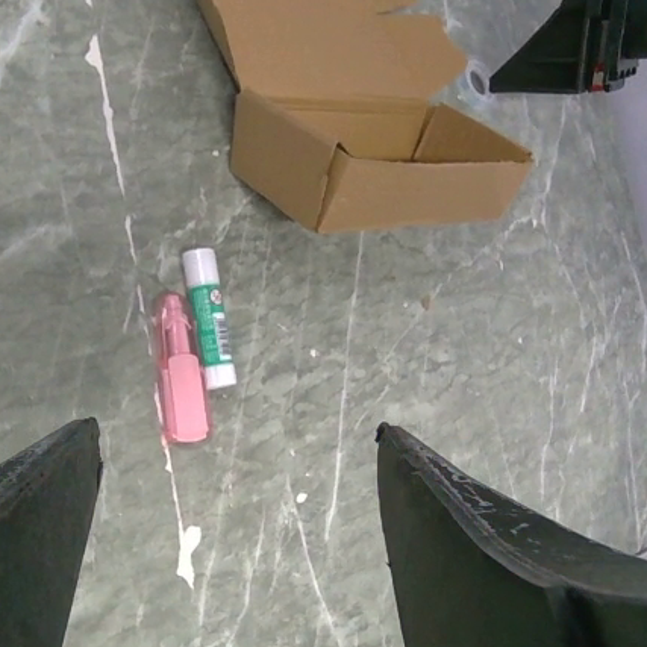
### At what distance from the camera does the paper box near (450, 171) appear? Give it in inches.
The paper box sits about 14.9 inches away.

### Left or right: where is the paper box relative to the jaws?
My answer: right.

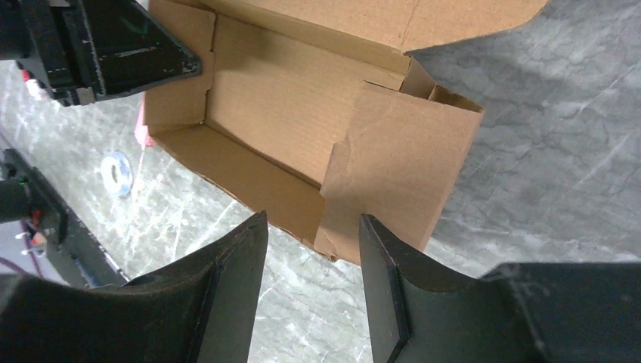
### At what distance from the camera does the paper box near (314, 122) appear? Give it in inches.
The paper box sits about 8.7 inches away.

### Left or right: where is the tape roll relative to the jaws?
My answer: left.

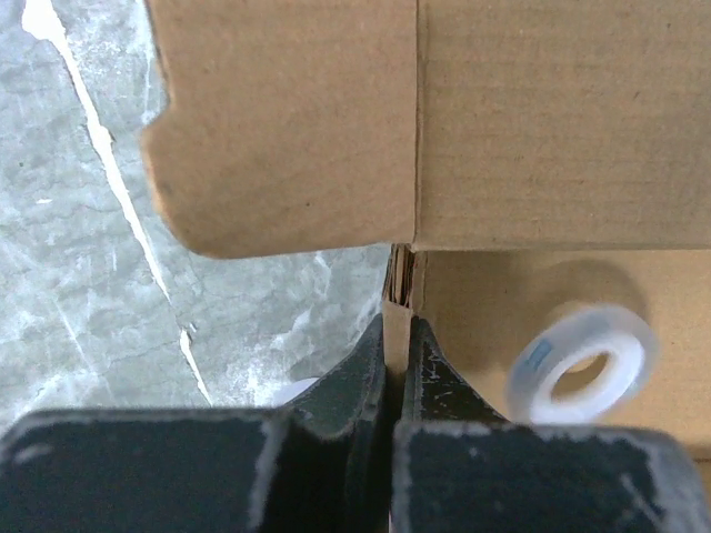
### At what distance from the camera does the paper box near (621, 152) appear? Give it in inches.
The paper box sits about 3.4 inches away.

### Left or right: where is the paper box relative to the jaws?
My answer: right.

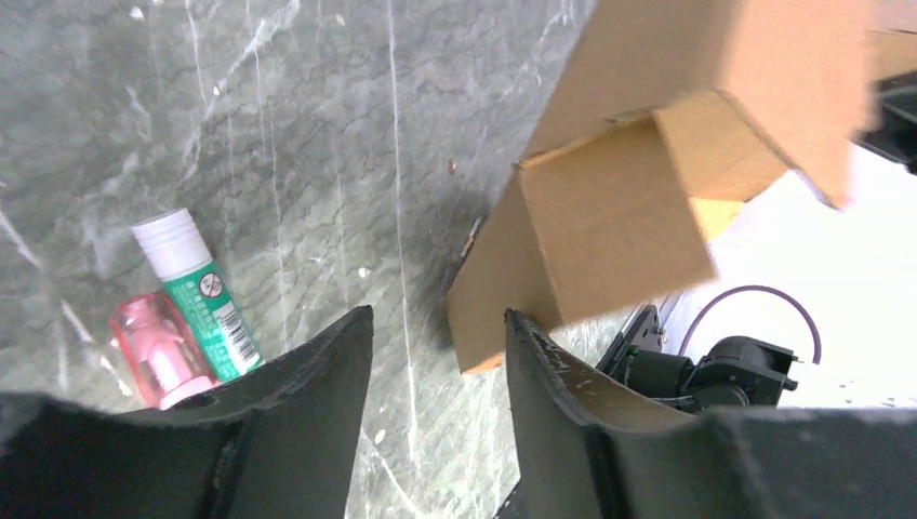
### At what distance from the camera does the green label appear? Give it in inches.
The green label sits about 6.9 inches away.

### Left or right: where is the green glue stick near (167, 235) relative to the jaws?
My answer: left.

